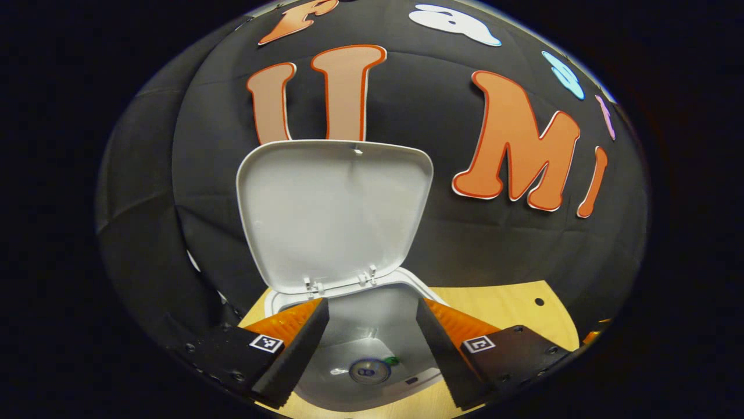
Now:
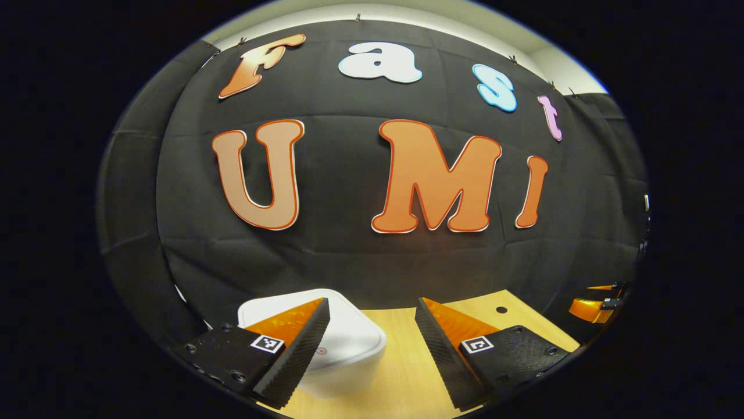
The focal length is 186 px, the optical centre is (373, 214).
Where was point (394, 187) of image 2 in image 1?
[486, 142]
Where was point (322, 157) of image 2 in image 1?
[402, 93]
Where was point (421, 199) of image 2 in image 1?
[510, 163]
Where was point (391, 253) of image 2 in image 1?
[463, 222]
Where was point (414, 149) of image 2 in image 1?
[508, 106]
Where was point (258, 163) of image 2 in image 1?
[307, 99]
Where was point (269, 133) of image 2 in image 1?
[333, 59]
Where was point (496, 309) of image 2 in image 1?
[535, 301]
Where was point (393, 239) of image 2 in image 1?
[470, 205]
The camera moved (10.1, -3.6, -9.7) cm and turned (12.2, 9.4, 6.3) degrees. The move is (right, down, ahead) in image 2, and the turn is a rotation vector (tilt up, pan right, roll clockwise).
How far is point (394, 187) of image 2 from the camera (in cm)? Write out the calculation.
Match in image 1: (486, 142)
Lens distortion: too large to triangulate
Depth by eye ~ 45.2 cm
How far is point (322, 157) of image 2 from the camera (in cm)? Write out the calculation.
Match in image 1: (402, 93)
Lens distortion: too large to triangulate
Depth by eye ~ 41.6 cm
